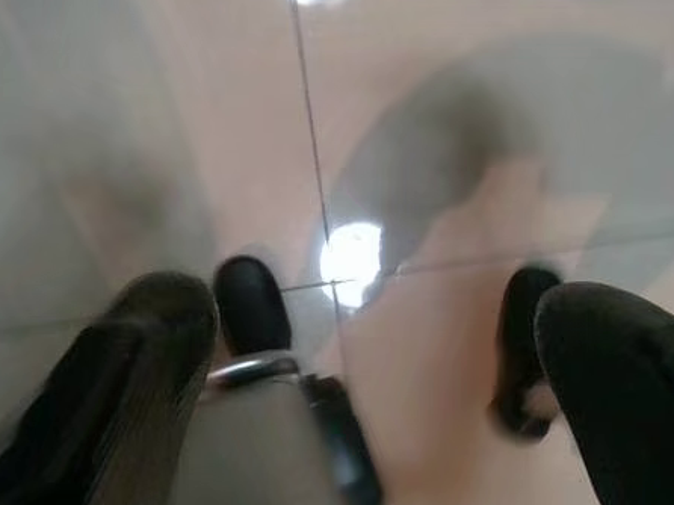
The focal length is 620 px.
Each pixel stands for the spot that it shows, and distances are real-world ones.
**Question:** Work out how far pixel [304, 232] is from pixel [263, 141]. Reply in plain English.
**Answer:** I get 10.5 centimeters.

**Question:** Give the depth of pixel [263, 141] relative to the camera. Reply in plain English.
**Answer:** About 64.9 centimeters from the camera.

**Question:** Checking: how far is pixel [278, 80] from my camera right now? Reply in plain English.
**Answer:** Looks like 64.0 centimeters.

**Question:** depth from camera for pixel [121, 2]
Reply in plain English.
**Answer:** It's 61.7 centimeters away.

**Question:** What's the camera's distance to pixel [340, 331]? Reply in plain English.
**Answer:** It's roughly 67.3 centimeters from the lens.

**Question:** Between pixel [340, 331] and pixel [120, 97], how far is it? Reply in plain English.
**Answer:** Looks like 33.8 centimeters.

